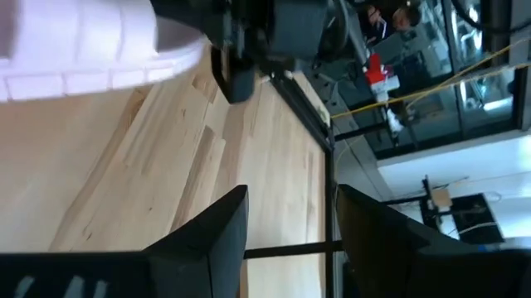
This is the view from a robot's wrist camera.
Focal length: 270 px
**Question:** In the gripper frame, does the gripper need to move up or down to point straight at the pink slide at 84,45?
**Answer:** Up.

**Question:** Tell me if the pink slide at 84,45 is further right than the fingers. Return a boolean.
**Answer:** False

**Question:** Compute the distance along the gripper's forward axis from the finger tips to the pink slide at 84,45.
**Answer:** 5.9 cm.

